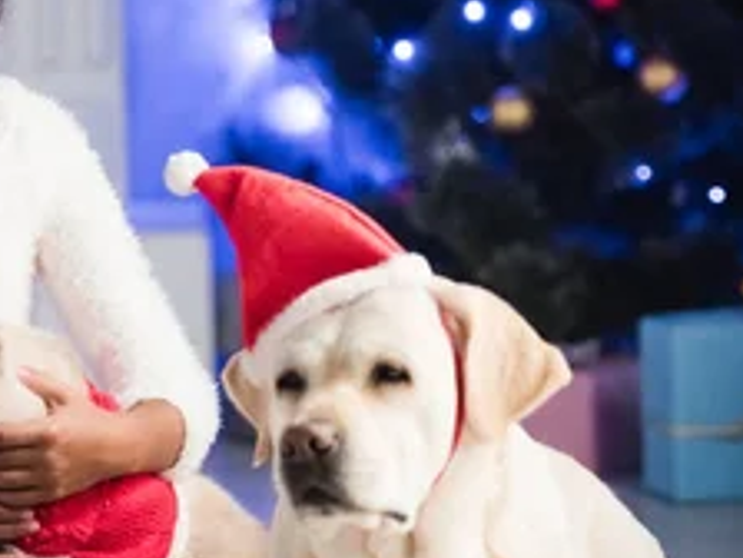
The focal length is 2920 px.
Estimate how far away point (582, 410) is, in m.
4.816
